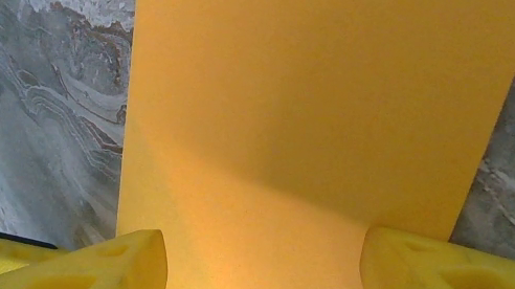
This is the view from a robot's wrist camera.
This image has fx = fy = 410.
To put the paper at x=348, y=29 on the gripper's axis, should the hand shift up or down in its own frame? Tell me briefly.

It's up.

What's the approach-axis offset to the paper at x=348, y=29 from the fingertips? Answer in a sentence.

Counting only the direction the gripper points, the paper at x=348, y=29 is ahead of the jaw tips by 0.5 in.

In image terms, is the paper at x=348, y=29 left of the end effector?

no

